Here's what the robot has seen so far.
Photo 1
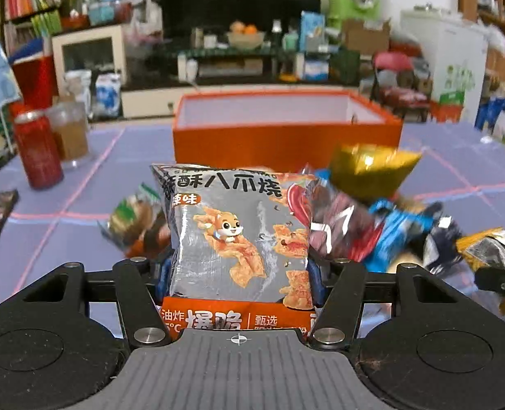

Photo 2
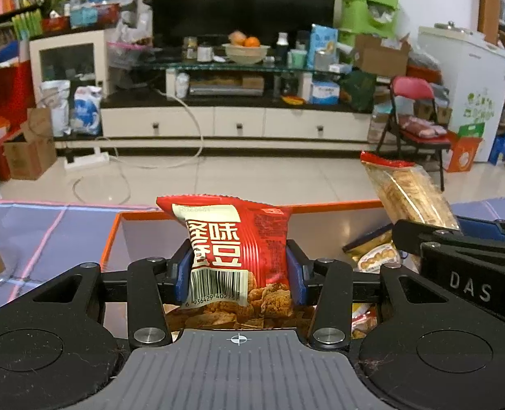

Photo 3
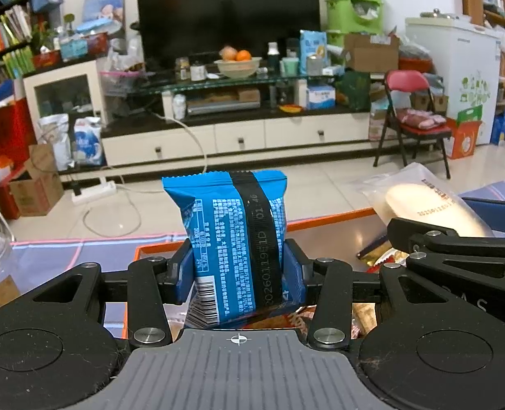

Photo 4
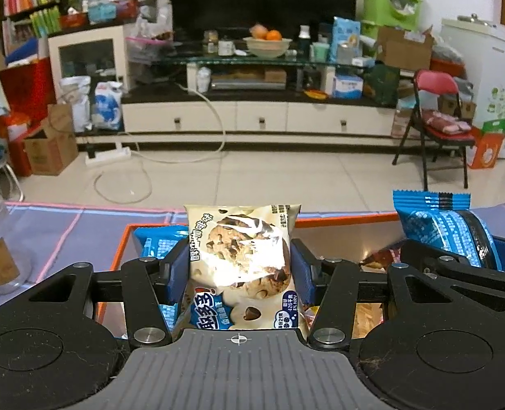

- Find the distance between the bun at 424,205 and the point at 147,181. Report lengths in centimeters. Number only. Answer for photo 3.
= 147
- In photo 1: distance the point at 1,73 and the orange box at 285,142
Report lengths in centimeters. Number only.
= 144
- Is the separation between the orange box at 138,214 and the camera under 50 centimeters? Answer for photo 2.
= Yes
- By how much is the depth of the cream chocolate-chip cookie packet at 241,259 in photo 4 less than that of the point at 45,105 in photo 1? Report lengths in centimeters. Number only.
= 133
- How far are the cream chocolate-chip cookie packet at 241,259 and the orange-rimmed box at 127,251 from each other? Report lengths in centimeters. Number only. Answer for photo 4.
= 15
